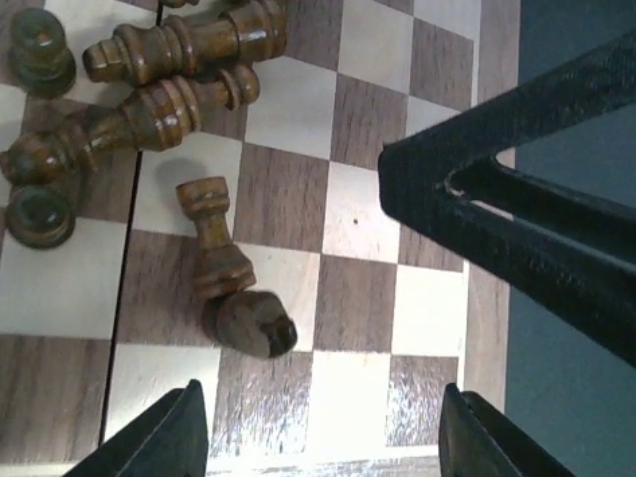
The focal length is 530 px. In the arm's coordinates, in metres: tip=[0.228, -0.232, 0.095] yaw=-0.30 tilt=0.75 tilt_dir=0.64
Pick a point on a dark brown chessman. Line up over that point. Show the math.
Dark brown chessman: at (249, 34)
Going straight down, the gripper lands at: (221, 377)
Error right in the image ≈ -0.001 m
Error up in the image ≈ 0.095 m
Image right, in the arm's axes = (cos(yaw), sin(yaw)) = (cos(-0.30), sin(-0.30)) = (0.955, -0.296)
Image up, in the arm's axes = (-sin(yaw), cos(yaw)) = (0.296, 0.955)
Move = error right · image right + error up · image up = -0.001 · (0.955, -0.296) + 0.095 · (0.296, 0.955) = (0.027, 0.091) m
Target = tip + move = (0.228, -0.232) + (0.027, 0.091) = (0.255, -0.141) m
Distance to move = √(0.027² + 0.091²) = 0.095 m
Lined up before the move (within 0.02 m)? 0.095 ≥ 0.02, so no
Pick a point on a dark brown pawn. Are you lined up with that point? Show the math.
Dark brown pawn: at (41, 57)
Going straight down, the gripper lands at: (221, 377)
Error right in the image ≈ -0.051 m
Error up in the image ≈ 0.074 m
Image right, in the arm's axes = (cos(yaw), sin(yaw)) = (cos(-0.30), sin(-0.30)) = (0.955, -0.296)
Image up, in the arm's axes = (-sin(yaw), cos(yaw)) = (0.296, 0.955)
Move = error right · image right + error up · image up = -0.051 · (0.955, -0.296) + 0.074 · (0.296, 0.955) = (-0.027, 0.086) m
Target = tip + move = (0.228, -0.232) + (-0.027, 0.086) = (0.201, -0.146) m
Distance to move = √((-0.027)² + 0.086²) = 0.090 m
Lined up (within 0.02 m)? 0.090 ≥ 0.02, so no
